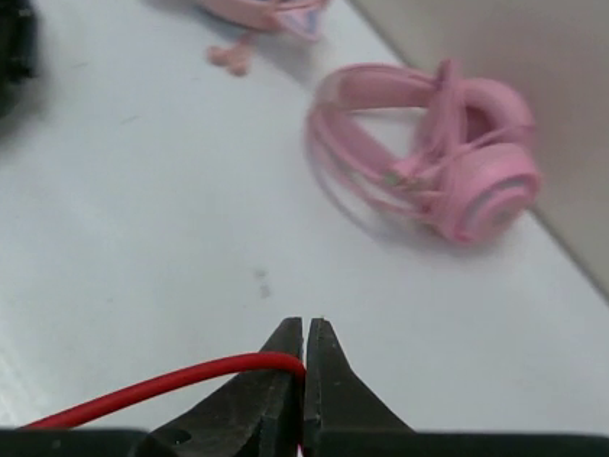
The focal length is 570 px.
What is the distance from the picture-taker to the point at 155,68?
0.516m

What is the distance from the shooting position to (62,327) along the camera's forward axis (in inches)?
15.00

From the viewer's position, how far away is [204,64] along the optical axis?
53.8 centimetres

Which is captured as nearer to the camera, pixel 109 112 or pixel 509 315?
pixel 109 112

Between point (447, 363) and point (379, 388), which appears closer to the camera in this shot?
point (379, 388)

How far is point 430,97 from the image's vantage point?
1.886ft

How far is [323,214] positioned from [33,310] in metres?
0.242

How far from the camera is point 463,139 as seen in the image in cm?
49.0

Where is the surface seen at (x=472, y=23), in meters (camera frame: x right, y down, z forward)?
(0.166, -0.202, 0.564)

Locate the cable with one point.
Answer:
(143, 386)

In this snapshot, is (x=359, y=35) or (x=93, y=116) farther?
(x=359, y=35)

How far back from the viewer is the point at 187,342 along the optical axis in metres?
0.406

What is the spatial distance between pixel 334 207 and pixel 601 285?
0.305 metres

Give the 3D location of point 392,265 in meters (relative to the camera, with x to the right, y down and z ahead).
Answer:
(0.079, 0.033, 0.505)

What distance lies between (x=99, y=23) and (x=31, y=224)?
0.209 m

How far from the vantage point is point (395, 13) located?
2.057ft

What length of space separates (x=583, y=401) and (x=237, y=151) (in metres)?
0.391

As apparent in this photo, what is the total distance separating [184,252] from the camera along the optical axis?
439mm
